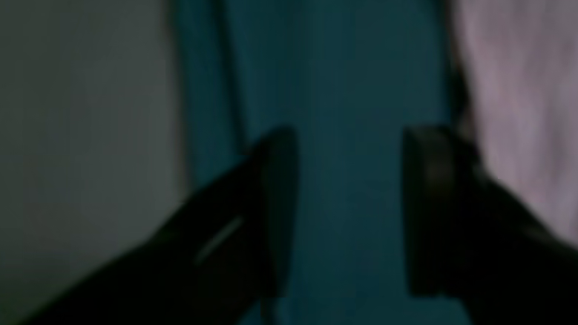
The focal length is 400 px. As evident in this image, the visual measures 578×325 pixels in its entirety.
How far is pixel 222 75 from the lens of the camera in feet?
0.64

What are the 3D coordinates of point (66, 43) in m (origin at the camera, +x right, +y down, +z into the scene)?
(-0.095, -0.051, 0.200)

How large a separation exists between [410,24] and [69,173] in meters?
0.17

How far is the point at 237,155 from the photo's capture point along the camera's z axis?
196 mm

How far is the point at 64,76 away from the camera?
201 millimetres

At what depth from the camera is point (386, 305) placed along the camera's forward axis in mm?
194

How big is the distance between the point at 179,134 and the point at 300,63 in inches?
2.54

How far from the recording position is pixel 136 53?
19.8 centimetres

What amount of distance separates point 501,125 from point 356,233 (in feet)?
0.29

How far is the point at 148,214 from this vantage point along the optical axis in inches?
7.93

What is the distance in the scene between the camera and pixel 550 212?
184 millimetres

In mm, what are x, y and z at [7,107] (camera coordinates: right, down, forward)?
(-122, -23, 205)

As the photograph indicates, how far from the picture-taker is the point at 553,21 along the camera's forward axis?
0.590 ft

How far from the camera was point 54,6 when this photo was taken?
200mm

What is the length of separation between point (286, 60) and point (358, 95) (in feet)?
0.12

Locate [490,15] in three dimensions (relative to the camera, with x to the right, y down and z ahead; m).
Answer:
(0.096, -0.071, 0.183)

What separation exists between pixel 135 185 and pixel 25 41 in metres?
0.08

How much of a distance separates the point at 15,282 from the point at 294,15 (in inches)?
7.01
